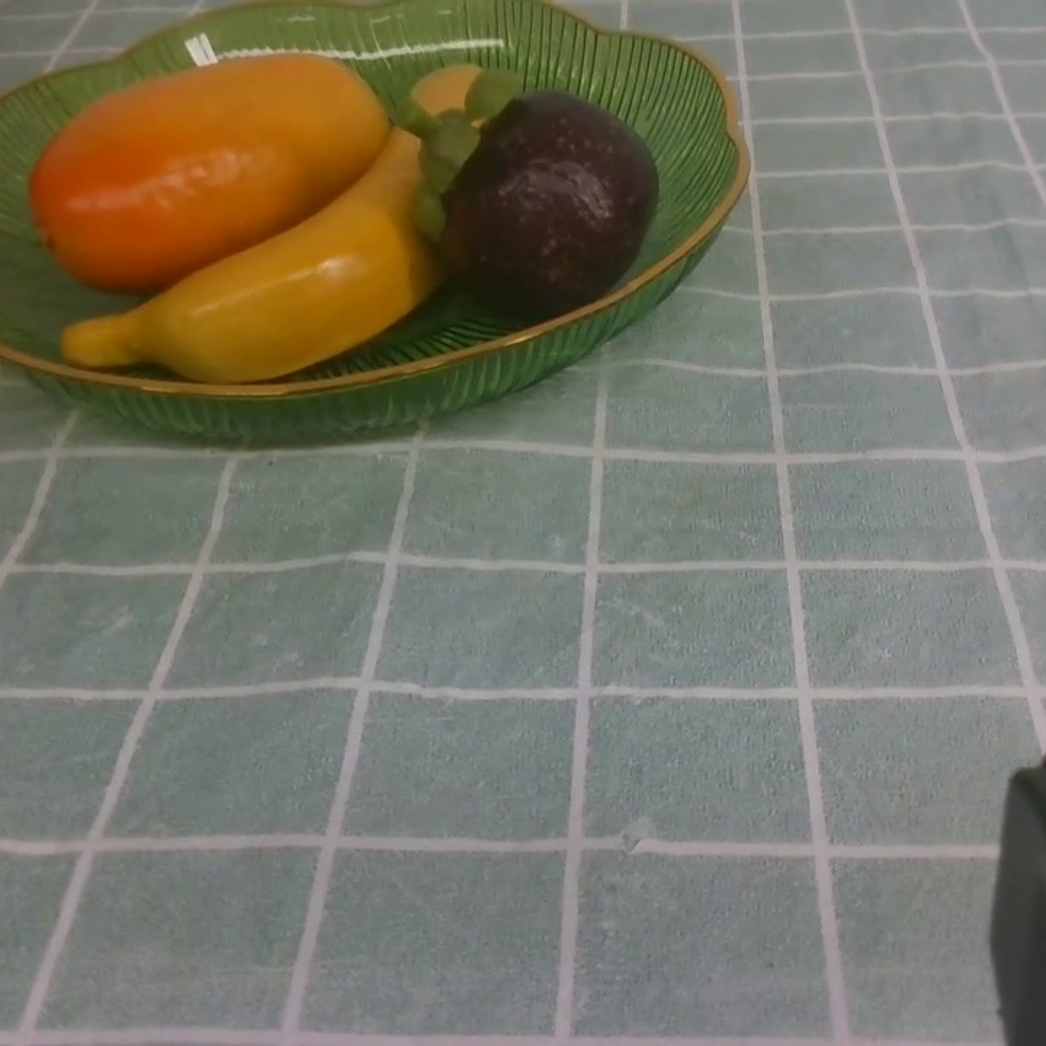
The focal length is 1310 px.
How far off is the mango from whoever took this picture in centimetres? 36.6 centimetres
How far away does the plate sit from the point where this was shot in centimetres? 32.1 centimetres
Along whichever side is longest, how long is the mango in centimetres? 10.7 centimetres
